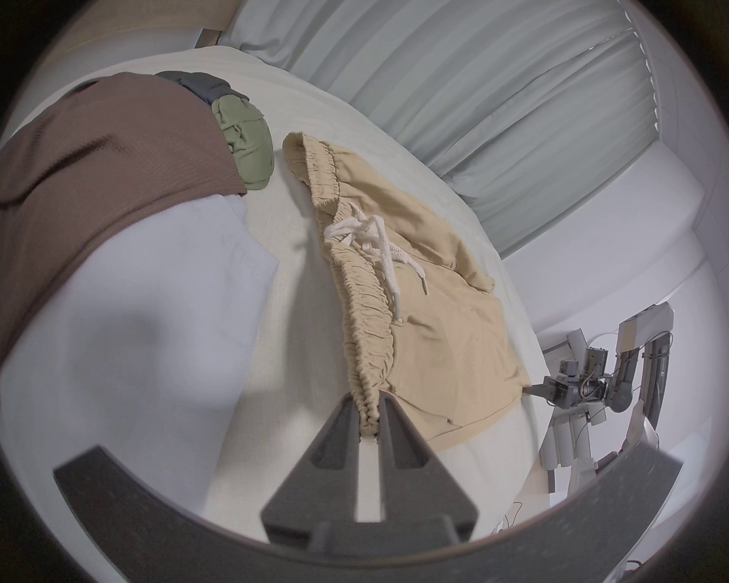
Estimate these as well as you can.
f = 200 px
From the camera, how far is the spot at pixel (x=486, y=377)?
A: 10.7cm
B: 32.2cm
C: 22.3cm
D: 15.5cm
C
For the spot at pixel (x=517, y=230) and the spot at pixel (x=459, y=315), how much farther from the camera is the first?
A: 131.4cm
B: 276.9cm
A
Is the spot at pixel (x=228, y=370) out past 20cm from the camera?
A: Yes
B: No
B
Can you tell how much farther the camera is from the spot at pixel (x=391, y=177) than from the spot at pixel (x=458, y=427)?
A: 25.5cm
B: 41.8cm
A
Let me know the depth of the spot at pixel (x=505, y=261).
A: 184.8cm
B: 95.1cm
A
